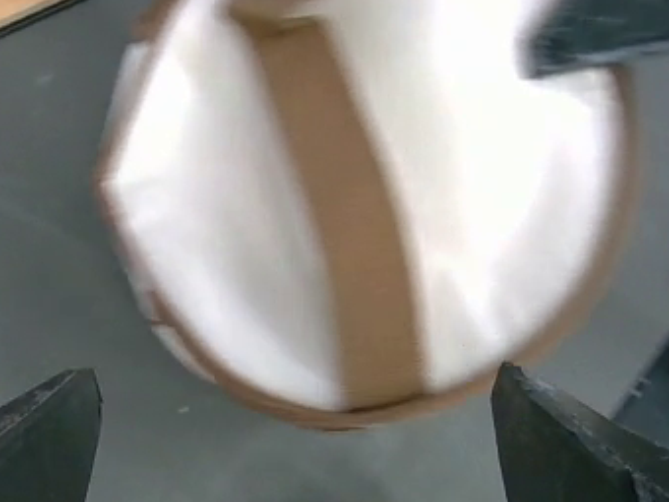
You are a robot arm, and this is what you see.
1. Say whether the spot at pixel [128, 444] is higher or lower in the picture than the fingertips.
The spot at pixel [128, 444] is lower in the picture.
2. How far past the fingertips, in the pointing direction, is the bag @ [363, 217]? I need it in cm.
About 8.2 cm along the axis.
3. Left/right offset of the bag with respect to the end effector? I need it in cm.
Approximately 2.1 cm right.
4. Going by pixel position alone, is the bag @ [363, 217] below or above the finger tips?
The bag @ [363, 217] appears above the finger tips in the photo.
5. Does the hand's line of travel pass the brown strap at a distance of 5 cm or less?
Yes.
